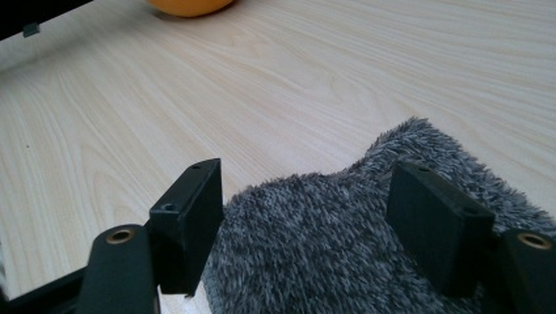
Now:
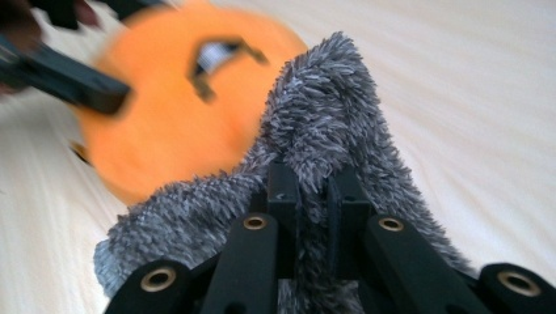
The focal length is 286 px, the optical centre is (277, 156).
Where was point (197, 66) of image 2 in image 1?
moved
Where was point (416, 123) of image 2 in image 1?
[373, 65]
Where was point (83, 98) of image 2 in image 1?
moved
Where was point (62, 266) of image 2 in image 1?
[76, 189]
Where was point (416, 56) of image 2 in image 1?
[377, 17]
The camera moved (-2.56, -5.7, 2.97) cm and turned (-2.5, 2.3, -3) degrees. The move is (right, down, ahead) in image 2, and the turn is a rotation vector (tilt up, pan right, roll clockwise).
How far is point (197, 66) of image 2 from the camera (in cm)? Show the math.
In image 1: it moved, so can't triangulate
Depth by eye ≈ 13.2 cm
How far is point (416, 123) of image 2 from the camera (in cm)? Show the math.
In image 1: (373, 65)
Lens distortion: small
With the camera's turn undone = (373, 65) rotated by (2.5, -2.3, 3) degrees = (367, 57)
Shift in y = 57 - 123 = -66 px
Pixels from centre = 57 - 156 = -99 px
Depth = (focal length · move down - pixels from centre · move ahead) / shift = (286 · (-5.7) - (-99) · 2.97) / (-66) = (-1630.2 - (-294.03)) / (-66) = -1336.17 / (-66) = 20.2 cm
